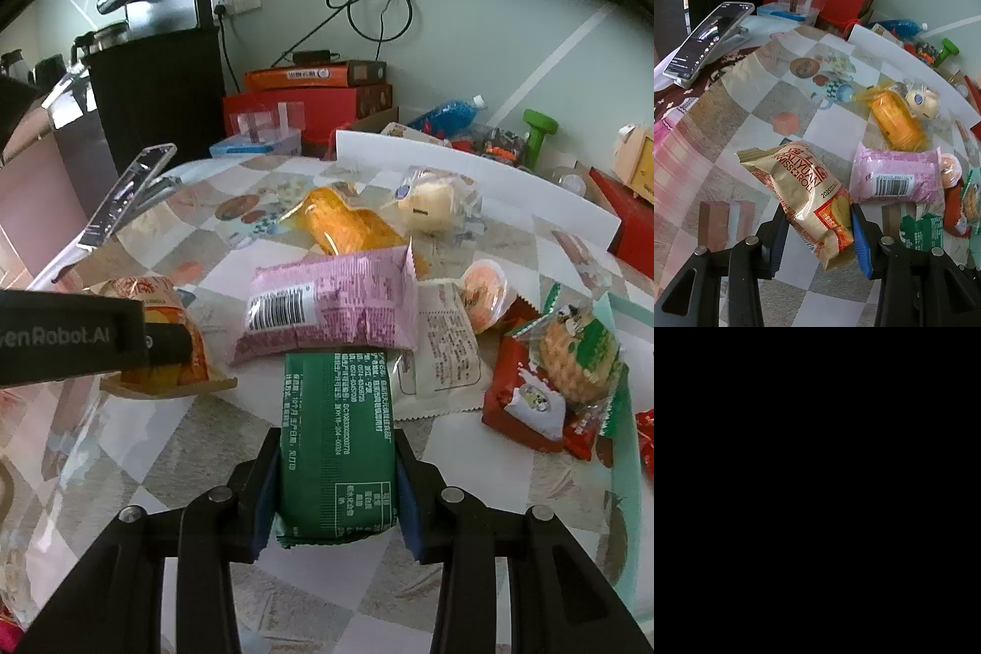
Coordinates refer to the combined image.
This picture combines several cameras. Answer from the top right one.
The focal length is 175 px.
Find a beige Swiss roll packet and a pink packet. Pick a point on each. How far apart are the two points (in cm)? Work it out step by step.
Beige Swiss roll packet: at (801, 195), depth ≈ 10.2 cm
Pink packet: at (898, 178), depth ≈ 14.5 cm
Offset in the image plane ≈ 8.2 cm
Depth offset = 14.5 − 10.2 = 4.3 cm
Straight-line distance = √(offset in the image plane² + depth offset²) = √(8.2² + 4.3²) = 9.3 cm
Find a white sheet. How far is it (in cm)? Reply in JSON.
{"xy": [904, 55], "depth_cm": 29.7}
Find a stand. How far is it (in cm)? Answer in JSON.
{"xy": [687, 81], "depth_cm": 16.2}
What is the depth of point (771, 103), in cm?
18.5
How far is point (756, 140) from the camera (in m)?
0.164
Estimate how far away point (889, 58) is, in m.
0.316
